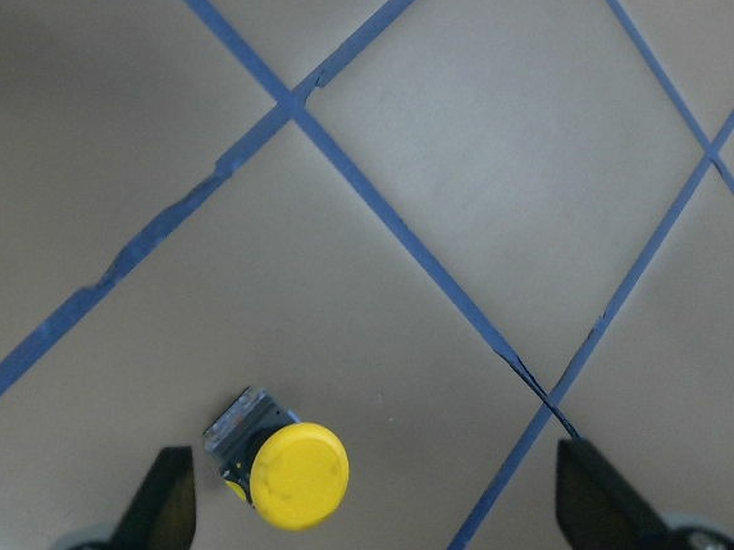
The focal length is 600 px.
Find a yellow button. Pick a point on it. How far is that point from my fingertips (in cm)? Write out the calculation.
Where the fingertips would meet: pixel (370, 457), depth ~ 16.0 cm
Yellow button: pixel (300, 473), depth ~ 21.9 cm
Forward = object depth - fingertip depth = 21.9 - 16.0 = 5.9 cm
Right of the fingertips ~ -2.1 cm
Down from the fingertips ~ 2.8 cm
Total distance = sqrt(forward**2 + right**2 + down**2) = sqrt(5.9**2 + (-2.1)**2 + 2.8**2) = 6.9 cm
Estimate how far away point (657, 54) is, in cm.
42.0
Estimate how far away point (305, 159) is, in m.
0.306
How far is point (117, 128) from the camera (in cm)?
26.9
